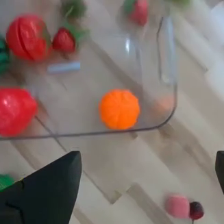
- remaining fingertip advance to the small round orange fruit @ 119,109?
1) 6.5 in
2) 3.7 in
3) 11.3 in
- 1)
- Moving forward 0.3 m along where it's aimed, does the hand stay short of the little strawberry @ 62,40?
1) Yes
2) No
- 2)
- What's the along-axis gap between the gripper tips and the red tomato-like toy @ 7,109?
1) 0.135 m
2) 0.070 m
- 1)
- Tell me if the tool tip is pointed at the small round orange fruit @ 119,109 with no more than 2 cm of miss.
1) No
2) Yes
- 1)
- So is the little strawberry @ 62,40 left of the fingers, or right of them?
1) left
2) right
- 1)
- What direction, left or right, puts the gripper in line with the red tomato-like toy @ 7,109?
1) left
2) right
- 1)
